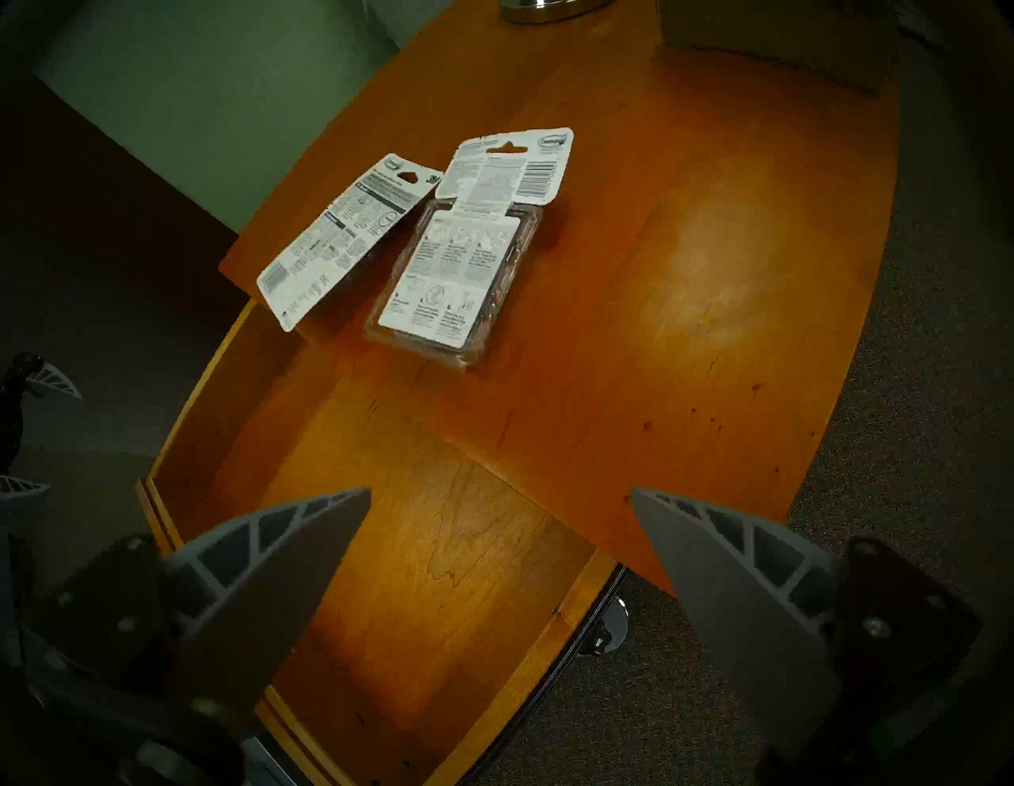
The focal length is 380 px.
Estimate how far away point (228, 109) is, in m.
0.58
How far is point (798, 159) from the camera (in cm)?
21.6
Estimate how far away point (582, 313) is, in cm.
23.4
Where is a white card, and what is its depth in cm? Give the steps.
Position in the image: (374, 203)
Opposite edges: (270, 307), (414, 163)
Span in the image = sqrt((414 - 270)^2 + (307 - 163)^2) = 204 px
True span: about 17.0 cm
Depth = focal length * true span / span in the image = 380 * 17.0 / 204 = 31.7 cm
